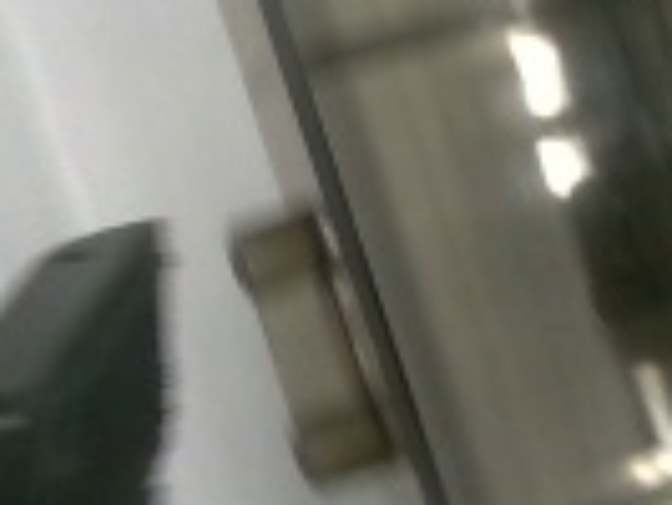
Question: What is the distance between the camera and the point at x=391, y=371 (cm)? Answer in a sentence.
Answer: Along the camera's viewing axis, the point at x=391, y=371 is 13.4 centimetres out.

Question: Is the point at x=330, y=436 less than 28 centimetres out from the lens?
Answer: Yep.

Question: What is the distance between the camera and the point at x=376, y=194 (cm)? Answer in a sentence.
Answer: The range from the camera to the point at x=376, y=194 is 22.9 centimetres.

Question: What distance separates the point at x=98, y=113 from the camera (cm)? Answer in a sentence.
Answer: The z-distance from the camera to the point at x=98, y=113 is 21.8 centimetres.

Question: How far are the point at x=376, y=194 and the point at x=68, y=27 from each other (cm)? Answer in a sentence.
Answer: As the crow flies, the point at x=376, y=194 to the point at x=68, y=27 is 7.0 centimetres.

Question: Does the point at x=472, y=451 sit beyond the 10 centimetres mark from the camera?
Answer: Yep.

